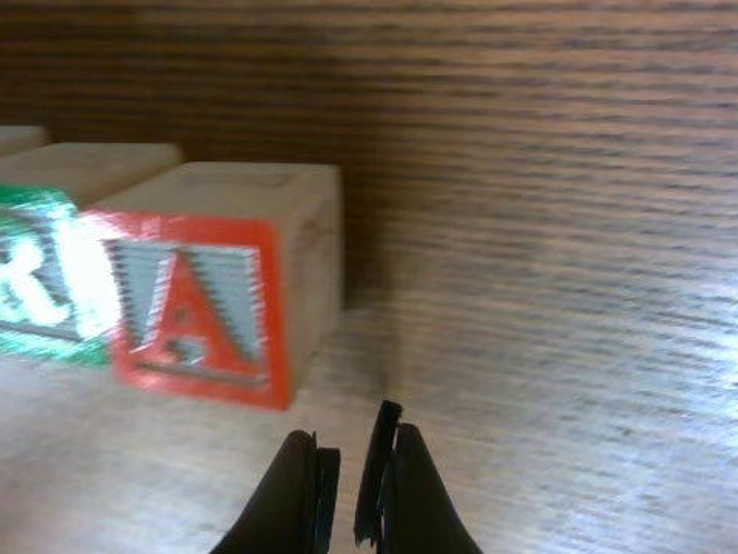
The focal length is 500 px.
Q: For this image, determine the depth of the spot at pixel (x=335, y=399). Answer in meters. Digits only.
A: 0.109
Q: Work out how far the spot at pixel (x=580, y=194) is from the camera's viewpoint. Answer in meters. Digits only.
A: 0.082
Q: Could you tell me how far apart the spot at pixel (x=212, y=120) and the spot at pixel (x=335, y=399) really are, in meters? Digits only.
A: 0.063
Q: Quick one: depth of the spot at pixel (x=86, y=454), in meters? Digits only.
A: 0.137
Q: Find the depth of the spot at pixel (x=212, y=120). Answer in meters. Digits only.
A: 0.089
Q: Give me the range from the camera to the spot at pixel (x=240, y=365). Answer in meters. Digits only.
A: 0.070
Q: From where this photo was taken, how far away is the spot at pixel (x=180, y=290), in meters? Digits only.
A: 0.066
